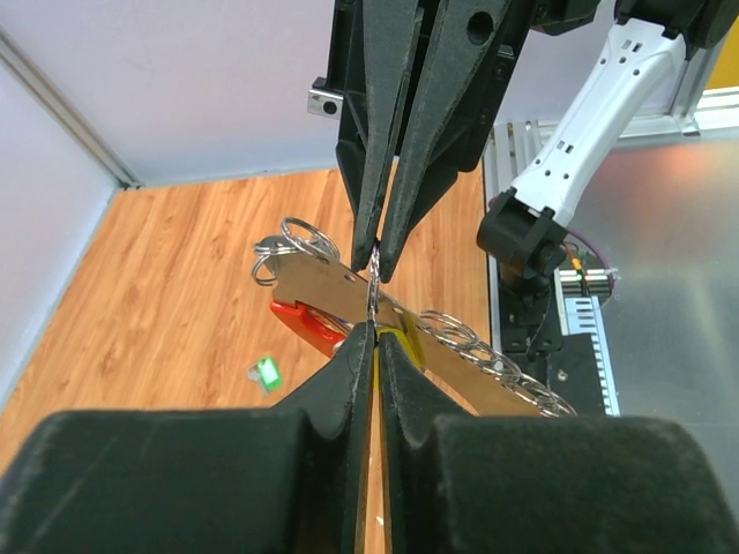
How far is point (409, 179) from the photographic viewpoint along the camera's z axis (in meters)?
0.136

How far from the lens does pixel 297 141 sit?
82.6 centimetres

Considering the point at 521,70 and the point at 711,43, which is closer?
the point at 711,43

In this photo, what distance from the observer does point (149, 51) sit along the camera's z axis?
0.697m

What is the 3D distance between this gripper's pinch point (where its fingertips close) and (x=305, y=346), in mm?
475

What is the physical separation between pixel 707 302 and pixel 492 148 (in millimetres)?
381

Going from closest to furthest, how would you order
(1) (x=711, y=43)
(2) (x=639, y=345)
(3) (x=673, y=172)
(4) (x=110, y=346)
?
(1) (x=711, y=43), (2) (x=639, y=345), (3) (x=673, y=172), (4) (x=110, y=346)

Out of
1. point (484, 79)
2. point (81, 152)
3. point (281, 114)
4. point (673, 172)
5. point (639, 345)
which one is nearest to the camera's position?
point (484, 79)

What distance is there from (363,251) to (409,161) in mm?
30

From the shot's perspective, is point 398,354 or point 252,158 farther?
point 252,158

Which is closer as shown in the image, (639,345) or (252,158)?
(639,345)

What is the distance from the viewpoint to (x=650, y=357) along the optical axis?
508 mm

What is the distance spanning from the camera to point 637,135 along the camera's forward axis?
68.7 centimetres

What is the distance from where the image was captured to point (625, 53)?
16.40 inches

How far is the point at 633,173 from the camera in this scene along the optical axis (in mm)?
652

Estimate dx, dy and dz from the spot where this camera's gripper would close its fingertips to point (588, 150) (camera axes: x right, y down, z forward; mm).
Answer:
(207, -146, 287)

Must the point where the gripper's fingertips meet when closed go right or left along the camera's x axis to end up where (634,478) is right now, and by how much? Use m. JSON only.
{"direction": "right", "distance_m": 0.019}

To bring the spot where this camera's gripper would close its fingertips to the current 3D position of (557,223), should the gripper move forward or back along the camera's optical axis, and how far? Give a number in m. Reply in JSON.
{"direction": "forward", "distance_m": 0.309}

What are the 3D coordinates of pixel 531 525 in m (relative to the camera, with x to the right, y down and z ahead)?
(0.010, 0.016, 0.030)

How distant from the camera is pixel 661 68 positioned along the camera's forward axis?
0.408 m

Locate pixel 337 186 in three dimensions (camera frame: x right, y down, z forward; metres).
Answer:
(-0.066, -0.161, 0.766)

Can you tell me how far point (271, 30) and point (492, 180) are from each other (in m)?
0.398

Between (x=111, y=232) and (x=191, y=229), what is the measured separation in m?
0.172

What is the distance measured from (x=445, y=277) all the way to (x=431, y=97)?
19.56 inches

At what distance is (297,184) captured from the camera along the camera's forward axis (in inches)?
31.21

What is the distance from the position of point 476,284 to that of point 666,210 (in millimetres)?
280

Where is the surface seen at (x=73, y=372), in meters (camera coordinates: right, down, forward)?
(-0.458, 0.138, 0.673)
